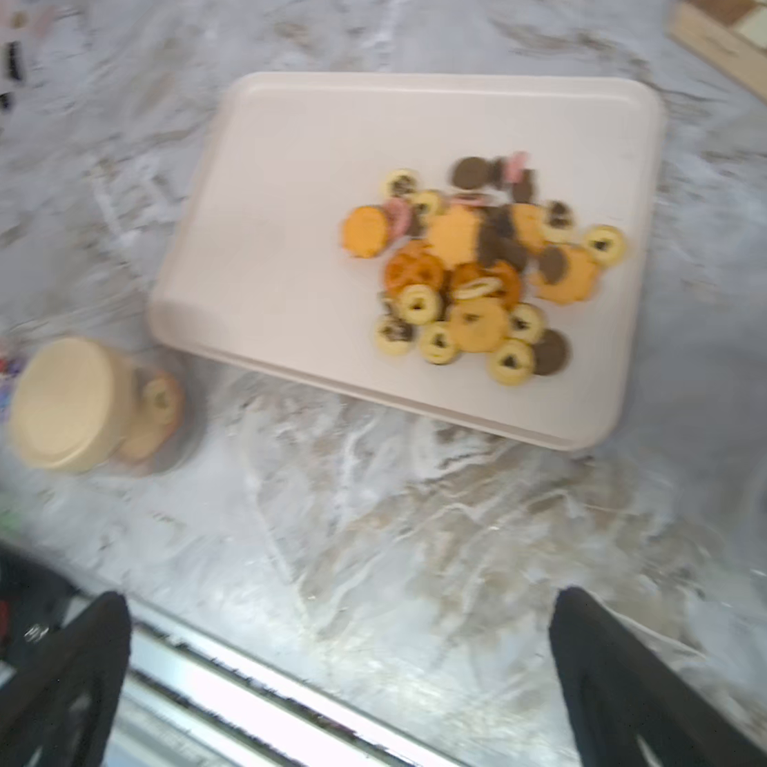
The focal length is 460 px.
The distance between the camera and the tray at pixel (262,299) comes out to 39.9 centimetres.
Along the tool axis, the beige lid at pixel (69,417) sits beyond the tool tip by 17.8 centimetres.
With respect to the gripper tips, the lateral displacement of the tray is 7.2 centimetres to the left.
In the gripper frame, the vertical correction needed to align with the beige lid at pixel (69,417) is 7.7 centimetres down.
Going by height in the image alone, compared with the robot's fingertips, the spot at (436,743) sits lower.
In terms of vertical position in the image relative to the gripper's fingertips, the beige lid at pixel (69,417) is further up.
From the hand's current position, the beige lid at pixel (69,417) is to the left.
